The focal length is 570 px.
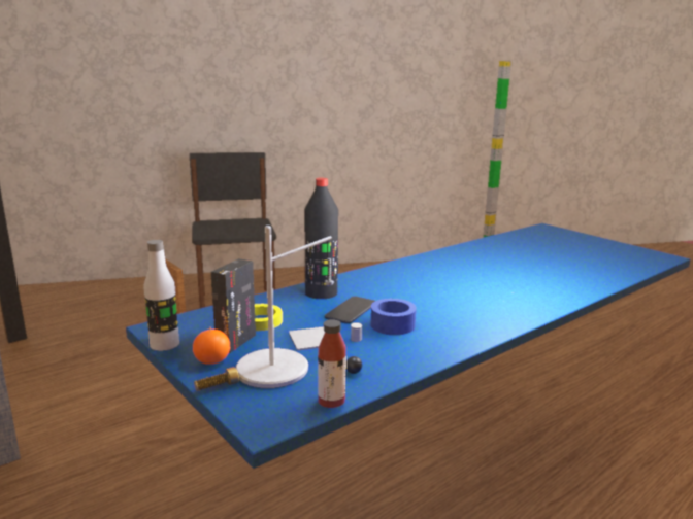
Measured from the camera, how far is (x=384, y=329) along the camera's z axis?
130.6 cm

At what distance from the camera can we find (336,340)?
0.993 meters

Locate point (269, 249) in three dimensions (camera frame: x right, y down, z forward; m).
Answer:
(-0.142, -0.018, 1.064)

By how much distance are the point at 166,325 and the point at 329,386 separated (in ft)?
1.347

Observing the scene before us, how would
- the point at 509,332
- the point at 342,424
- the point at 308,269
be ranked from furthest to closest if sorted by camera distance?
the point at 308,269 > the point at 509,332 > the point at 342,424

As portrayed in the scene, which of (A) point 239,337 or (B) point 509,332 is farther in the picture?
(B) point 509,332

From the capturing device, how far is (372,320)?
4.365 ft

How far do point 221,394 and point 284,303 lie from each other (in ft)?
1.451

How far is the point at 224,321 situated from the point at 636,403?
1.966 meters

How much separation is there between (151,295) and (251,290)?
0.665 feet

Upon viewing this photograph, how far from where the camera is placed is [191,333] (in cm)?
130.7

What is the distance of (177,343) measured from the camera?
1.249 m

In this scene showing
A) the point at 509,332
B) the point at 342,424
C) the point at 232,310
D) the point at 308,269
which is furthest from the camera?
the point at 308,269

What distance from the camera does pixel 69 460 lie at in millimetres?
2029

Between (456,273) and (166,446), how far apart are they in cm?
123.6

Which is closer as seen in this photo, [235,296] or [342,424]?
[342,424]

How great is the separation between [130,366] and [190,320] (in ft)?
4.834

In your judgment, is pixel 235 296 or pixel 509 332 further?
pixel 509 332

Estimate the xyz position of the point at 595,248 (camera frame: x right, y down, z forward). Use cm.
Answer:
(87.8, -3.8, 197.7)

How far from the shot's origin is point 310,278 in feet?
4.907

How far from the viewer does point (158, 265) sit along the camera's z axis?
1.183 m

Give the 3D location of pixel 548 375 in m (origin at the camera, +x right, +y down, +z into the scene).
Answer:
(0.932, 0.537, 2.602)

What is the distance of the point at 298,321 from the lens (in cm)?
137.0
